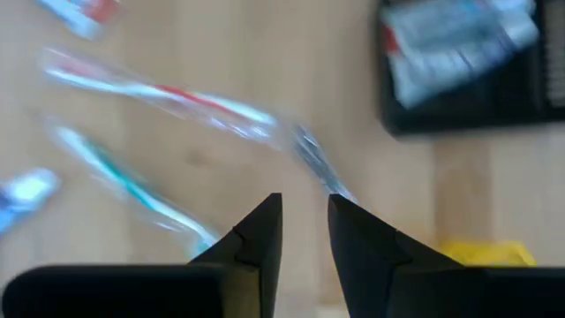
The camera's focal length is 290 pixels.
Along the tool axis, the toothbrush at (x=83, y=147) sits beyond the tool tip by 10.0 cm.
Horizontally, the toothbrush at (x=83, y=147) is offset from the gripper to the left.
